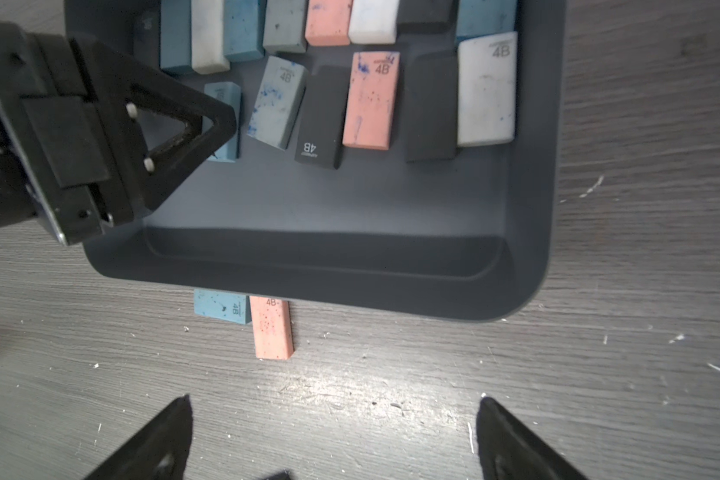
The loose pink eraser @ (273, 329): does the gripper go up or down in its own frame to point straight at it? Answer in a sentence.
In gripper coordinates, pointing straight at the loose pink eraser @ (273, 329) requires the gripper to move down.

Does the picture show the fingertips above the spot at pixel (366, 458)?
Yes.

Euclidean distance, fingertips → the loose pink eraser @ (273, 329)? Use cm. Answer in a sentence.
The gap between the jaw tips and the loose pink eraser @ (273, 329) is about 10.4 cm.

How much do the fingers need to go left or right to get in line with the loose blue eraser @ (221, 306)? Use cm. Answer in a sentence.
Lining my fingers up with the loose blue eraser @ (221, 306) takes a sideways move of 8.4 cm to the left.

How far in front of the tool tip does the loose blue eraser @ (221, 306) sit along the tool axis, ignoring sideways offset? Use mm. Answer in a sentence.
Moving straight along its axis, the tool tip reaches the level of the loose blue eraser @ (221, 306) after 99 mm.

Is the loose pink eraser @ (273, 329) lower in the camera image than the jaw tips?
No.

